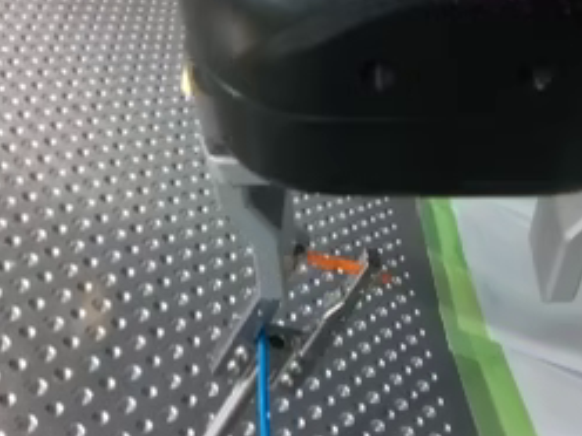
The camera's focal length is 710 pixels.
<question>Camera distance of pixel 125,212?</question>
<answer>It's roughly 0.452 metres from the lens.</answer>
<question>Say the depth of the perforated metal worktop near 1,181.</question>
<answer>Around 0.426 metres.</answer>
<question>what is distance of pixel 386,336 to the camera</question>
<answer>Close to 0.469 metres.</answer>
